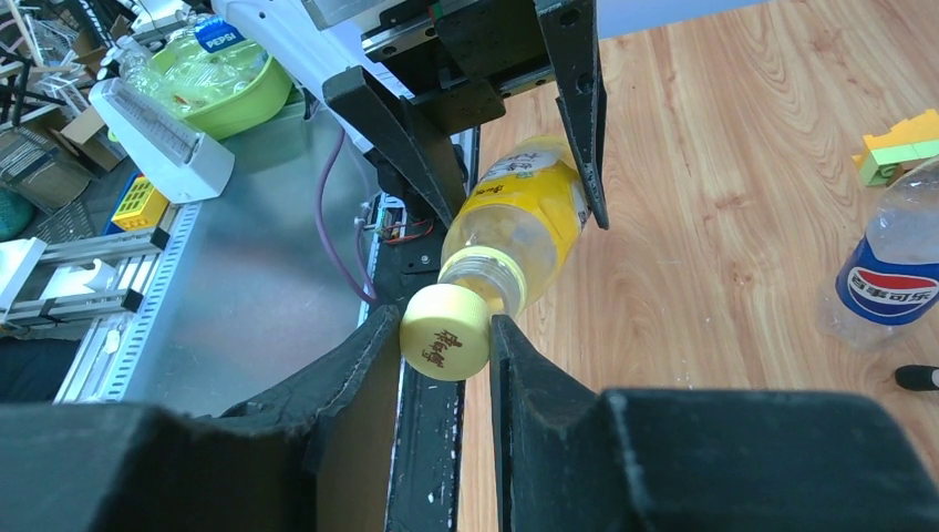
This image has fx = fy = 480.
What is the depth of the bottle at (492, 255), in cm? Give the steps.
Physical span ~ 4.5 cm
Opposite edges: (449, 232), (548, 286)
Span in the image = sqrt((548 - 449)**2 + (286 - 232)**2) = 113 px
Distance from the camera = focal length * physical span / span in the image = 480 * 4.5 / 113 = 19.1 cm
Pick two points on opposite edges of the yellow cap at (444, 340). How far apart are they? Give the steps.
Physical span ~ 3.0 cm
Opposite edges: (443, 379), (446, 284)
Span in the image = sqrt((446 - 443)**2 + (379 - 284)**2) = 95 px
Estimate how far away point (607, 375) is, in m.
0.448
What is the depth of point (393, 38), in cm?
19.8
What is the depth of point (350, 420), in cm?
8.9
